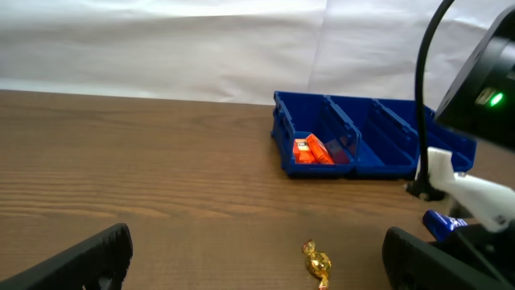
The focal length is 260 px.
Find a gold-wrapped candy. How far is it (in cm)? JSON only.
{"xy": [317, 258], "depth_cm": 27.3}
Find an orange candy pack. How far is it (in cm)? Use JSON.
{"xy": [317, 147], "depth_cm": 42.5}
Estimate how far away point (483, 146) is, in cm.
55.6
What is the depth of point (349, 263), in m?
0.283
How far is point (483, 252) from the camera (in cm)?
15.8
